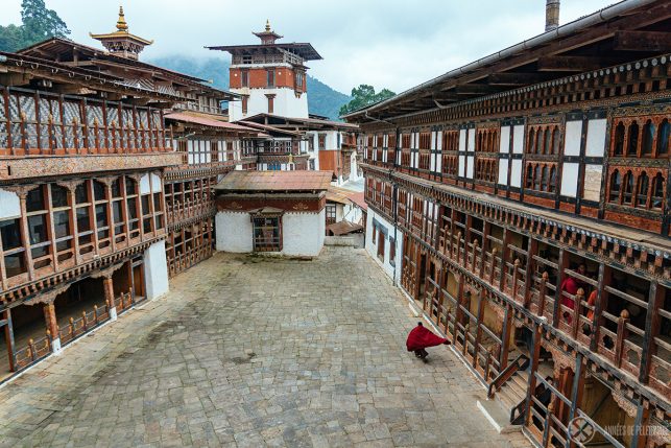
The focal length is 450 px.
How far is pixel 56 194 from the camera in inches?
579

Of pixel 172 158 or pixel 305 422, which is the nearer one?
pixel 305 422

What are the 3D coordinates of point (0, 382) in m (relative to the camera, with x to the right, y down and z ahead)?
(-9.43, 4.47, 12.61)

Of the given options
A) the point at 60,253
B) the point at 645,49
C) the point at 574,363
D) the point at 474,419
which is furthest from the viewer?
the point at 60,253

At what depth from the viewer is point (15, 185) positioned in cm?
1267

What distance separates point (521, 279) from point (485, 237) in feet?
5.17

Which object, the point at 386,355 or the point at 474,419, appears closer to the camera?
the point at 474,419

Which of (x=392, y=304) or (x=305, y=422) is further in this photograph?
(x=392, y=304)

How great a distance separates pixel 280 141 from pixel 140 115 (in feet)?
79.5

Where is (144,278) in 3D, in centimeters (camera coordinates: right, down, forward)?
(-853, 242, 2002)

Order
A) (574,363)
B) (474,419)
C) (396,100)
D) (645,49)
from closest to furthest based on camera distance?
(645,49) → (574,363) → (474,419) → (396,100)

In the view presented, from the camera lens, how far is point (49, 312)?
14422 mm

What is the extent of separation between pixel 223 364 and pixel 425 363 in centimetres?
656

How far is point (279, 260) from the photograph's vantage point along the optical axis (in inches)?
1120

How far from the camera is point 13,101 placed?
12.7 metres

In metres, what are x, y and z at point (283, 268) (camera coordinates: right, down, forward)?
(-3.09, 2.66, 26.53)

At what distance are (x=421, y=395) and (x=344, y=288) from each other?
10244 millimetres

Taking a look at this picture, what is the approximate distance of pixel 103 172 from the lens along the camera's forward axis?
647 inches

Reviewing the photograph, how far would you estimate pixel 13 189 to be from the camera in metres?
12.6

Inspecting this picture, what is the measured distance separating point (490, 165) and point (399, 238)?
32.5 feet

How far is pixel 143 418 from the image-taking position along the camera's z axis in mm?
11547

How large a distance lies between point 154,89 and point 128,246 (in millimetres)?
18169

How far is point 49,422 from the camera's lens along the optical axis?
11.3m
